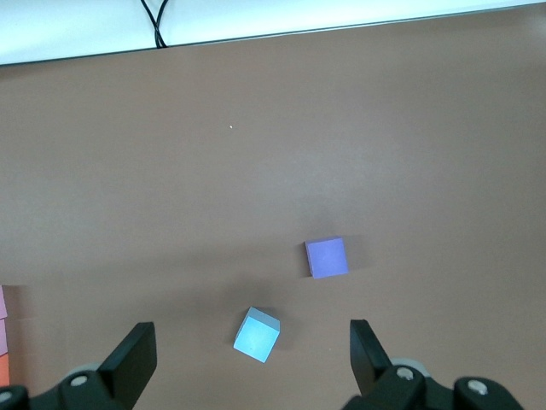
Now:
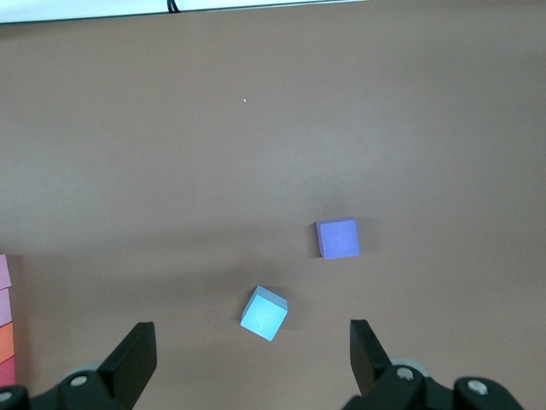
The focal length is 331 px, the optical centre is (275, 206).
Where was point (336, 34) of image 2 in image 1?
[316, 61]
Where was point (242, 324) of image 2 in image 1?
[235, 346]
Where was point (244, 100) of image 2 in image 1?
[230, 126]
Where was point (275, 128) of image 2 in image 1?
[261, 152]
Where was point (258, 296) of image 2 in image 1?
[250, 318]
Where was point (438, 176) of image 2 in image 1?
[422, 192]
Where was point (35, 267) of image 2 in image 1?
[31, 297]
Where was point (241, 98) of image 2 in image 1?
[228, 125]
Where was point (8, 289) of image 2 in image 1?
[4, 319]
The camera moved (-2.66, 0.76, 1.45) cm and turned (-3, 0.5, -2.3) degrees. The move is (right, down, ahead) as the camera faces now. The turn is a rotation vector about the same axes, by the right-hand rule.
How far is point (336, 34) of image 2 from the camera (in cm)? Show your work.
Same point in image 1: (316, 61)
Lens distortion: small
Without the rotation = (316, 61) rotated by (3, -0.5, 2.3) degrees = (320, 42)
Disparity in x = 320 - 336 = -16 px
Pixels from centre = 320 - 275 = 45 px
Depth = (focal length · move right - pixels from centre · move ahead) / disparity = (331 · (-2.66) - 45 · 1.45) / (-16) = (-880.46 - 65.25) / (-16) = -945.71 / (-16) = 59.1 cm
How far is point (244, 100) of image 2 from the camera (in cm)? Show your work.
Same point in image 1: (230, 126)
Lens distortion: small
Without the rotation = (230, 126) rotated by (3, -0.5, 2.3) degrees = (230, 105)
Disparity in x = 230 - 244 = -14 px
Pixels from centre = 230 - 275 = -45 px
Depth = (focal length · move right - pixels from centre · move ahead) / disparity = (331 · (-2.66) - (-45) · 1.45) / (-14) = (-880.46 - (-65.25)) / (-14) = -815.21 / (-14) = 58.2 cm
